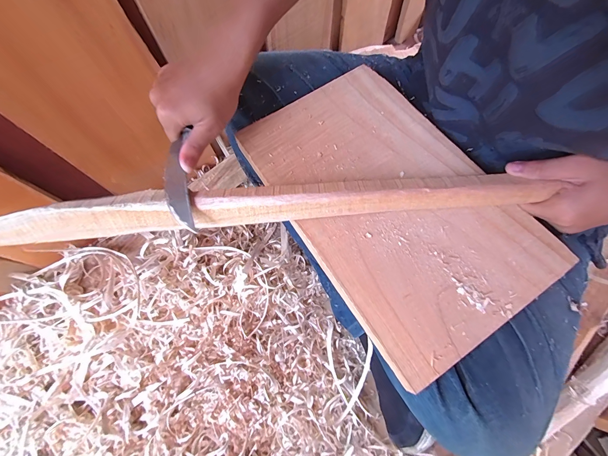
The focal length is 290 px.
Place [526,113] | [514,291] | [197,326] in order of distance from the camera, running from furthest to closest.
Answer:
[197,326] → [514,291] → [526,113]

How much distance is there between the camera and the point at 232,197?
0.28 metres

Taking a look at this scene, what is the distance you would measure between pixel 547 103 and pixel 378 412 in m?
0.43

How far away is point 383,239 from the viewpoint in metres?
0.29

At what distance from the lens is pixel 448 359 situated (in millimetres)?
249

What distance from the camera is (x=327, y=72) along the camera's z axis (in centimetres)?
39.7

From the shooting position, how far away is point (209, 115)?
0.932ft

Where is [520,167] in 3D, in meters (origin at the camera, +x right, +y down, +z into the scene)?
(0.210, -0.058, 0.279)

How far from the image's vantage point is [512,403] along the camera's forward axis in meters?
0.24

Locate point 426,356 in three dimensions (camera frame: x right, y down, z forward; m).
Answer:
(0.107, 0.111, 0.251)

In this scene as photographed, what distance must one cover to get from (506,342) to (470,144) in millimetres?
220

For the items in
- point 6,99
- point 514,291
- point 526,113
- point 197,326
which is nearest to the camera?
point 526,113

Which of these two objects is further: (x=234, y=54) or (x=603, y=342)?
(x=603, y=342)

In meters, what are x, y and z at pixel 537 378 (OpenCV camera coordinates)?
(0.207, 0.133, 0.255)

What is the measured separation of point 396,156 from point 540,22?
15.4 centimetres

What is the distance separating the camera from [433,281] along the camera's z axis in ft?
0.90

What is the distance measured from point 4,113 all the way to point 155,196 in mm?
189

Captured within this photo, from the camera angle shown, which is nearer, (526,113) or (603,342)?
(526,113)

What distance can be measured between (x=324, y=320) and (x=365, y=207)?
256 mm

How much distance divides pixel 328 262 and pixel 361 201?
6.8 centimetres

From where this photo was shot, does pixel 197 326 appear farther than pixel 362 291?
Yes

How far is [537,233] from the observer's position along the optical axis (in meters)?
0.29

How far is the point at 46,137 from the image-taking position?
13.39 inches
